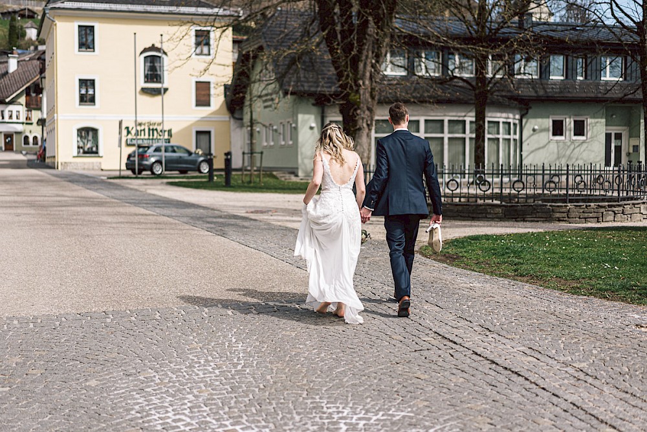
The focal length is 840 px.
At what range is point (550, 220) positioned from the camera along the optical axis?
55.3 feet

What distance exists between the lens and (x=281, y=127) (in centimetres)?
4016

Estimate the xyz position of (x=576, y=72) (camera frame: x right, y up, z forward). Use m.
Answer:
(11.89, 6.71, 39.22)

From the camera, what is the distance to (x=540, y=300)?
8.04m

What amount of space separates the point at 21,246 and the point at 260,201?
35.9 ft

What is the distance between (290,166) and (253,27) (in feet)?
51.3

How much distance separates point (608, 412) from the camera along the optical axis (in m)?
4.54

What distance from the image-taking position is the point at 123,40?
51.1 metres

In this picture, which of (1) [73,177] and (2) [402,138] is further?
(1) [73,177]

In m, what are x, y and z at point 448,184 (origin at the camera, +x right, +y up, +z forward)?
(2.58, 0.66, 17.28)

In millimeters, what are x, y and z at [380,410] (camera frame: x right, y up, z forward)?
(313, -1065, 4566)

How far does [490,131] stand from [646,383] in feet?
102

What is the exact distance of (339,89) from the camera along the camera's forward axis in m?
20.0

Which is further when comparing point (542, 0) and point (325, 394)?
point (542, 0)

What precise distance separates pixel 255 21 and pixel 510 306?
15.1m

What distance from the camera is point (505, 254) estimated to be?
11273 millimetres

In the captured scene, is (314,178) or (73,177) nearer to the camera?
(314,178)

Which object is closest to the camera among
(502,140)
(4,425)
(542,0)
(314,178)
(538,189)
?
(4,425)

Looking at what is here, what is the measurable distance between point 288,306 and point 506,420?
3.53 m

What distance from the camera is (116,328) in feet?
22.1

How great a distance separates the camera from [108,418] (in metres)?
4.46

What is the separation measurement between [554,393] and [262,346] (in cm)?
218

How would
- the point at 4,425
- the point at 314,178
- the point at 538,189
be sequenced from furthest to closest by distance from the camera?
1. the point at 538,189
2. the point at 314,178
3. the point at 4,425
